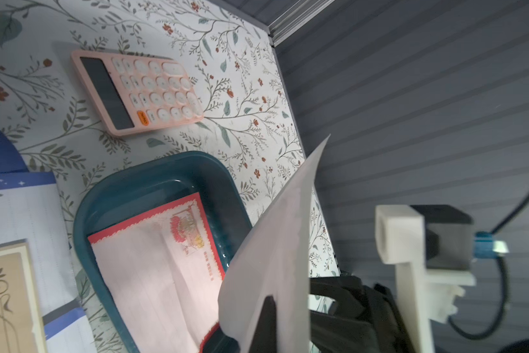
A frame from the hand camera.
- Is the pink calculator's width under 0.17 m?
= yes
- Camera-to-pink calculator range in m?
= 0.261
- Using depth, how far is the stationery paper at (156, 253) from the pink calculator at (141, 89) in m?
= 0.182
